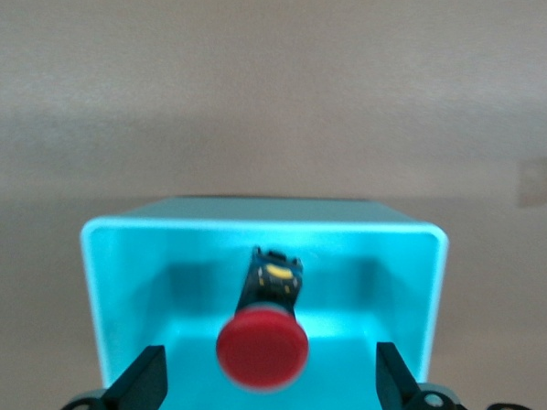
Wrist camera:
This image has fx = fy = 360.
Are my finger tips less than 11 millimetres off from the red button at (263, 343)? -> no
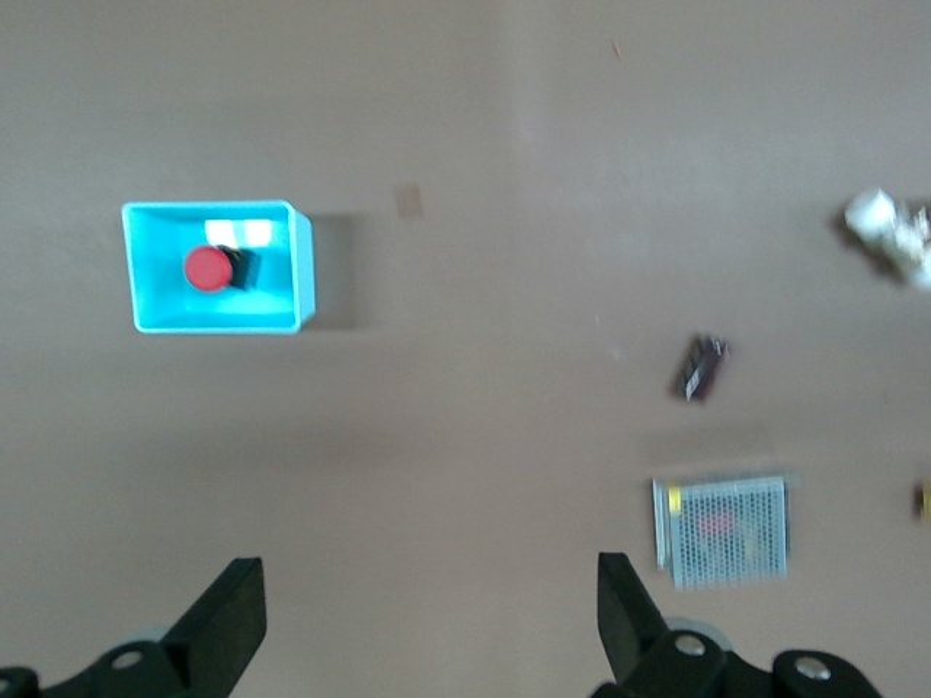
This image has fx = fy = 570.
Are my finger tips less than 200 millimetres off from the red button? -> no
